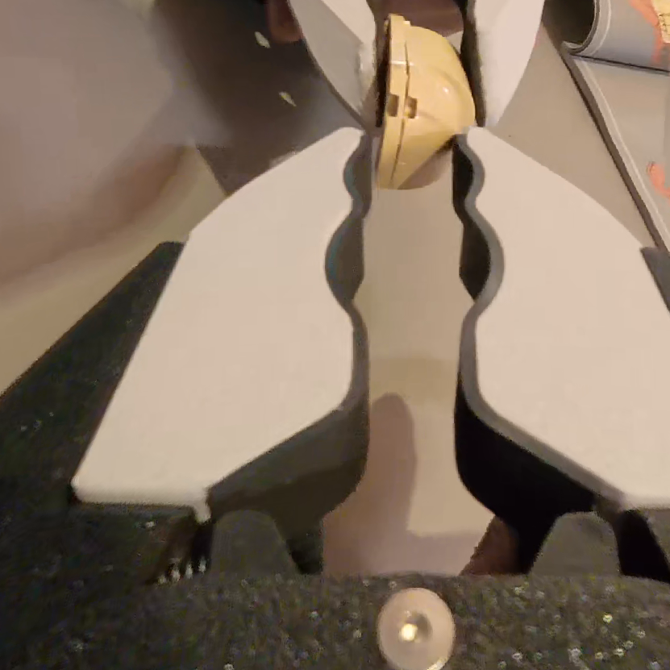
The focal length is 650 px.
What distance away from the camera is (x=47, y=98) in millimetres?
208

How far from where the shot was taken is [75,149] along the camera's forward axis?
0.20 m

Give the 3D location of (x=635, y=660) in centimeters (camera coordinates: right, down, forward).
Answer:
(2.3, 2.3, 5.3)

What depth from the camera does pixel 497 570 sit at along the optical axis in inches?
7.35

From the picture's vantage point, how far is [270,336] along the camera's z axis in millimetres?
83

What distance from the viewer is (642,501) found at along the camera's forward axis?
66 millimetres

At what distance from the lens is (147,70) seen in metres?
0.22

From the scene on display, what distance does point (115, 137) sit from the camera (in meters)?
0.21

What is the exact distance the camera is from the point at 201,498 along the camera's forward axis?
70 mm

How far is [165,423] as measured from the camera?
7.6cm
